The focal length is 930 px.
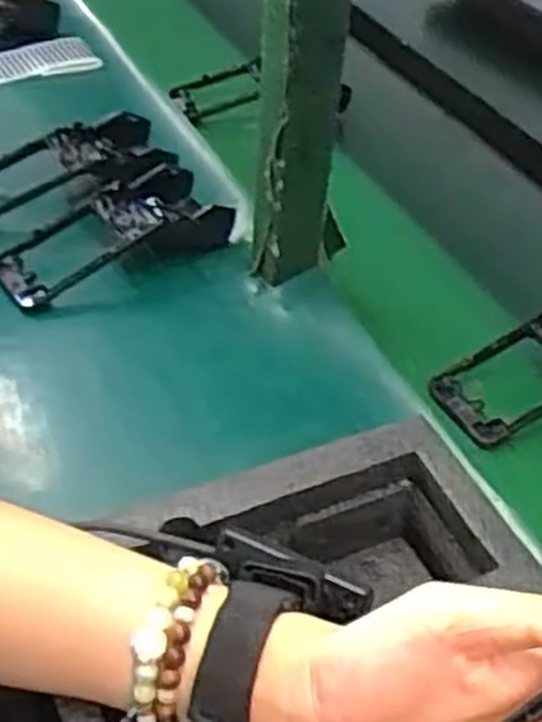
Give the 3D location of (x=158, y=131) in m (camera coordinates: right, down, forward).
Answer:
(-0.101, -0.208, 0.857)

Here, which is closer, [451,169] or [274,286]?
[274,286]

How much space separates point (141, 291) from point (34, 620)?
15.62 inches

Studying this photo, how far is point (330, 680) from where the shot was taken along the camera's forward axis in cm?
31.4

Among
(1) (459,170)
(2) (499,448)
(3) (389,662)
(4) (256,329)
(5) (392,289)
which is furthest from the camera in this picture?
(1) (459,170)

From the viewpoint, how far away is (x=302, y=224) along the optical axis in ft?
2.288

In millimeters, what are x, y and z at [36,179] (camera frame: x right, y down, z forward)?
(-200, -154, 812)

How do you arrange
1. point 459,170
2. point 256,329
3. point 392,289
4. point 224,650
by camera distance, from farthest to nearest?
point 459,170, point 392,289, point 256,329, point 224,650

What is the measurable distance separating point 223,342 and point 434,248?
0.286 meters

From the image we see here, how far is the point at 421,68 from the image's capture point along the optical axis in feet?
3.589

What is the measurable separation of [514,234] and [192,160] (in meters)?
0.320

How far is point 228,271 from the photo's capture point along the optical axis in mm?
742

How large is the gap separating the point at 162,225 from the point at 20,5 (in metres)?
0.516

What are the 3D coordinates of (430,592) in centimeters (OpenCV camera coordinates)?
(5.5, 7.9, 31.1)

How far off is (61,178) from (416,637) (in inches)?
23.73

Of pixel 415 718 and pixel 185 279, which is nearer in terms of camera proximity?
pixel 415 718

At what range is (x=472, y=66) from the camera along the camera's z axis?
47.74 inches

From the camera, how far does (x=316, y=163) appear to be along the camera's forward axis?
0.672 m

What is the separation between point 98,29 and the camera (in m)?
1.088

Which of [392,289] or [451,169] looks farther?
[451,169]

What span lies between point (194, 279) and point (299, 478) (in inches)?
11.96

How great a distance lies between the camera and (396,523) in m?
0.501

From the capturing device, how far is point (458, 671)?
30.7 centimetres
